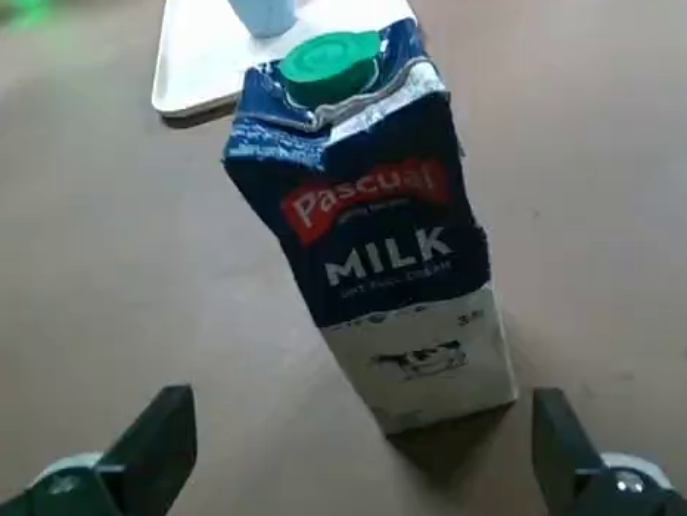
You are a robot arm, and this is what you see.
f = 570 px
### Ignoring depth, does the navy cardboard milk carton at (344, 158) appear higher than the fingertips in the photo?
yes

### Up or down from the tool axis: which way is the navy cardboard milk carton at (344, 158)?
up

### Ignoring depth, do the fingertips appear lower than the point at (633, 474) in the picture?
no

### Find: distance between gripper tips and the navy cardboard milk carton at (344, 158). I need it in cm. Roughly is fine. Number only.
7

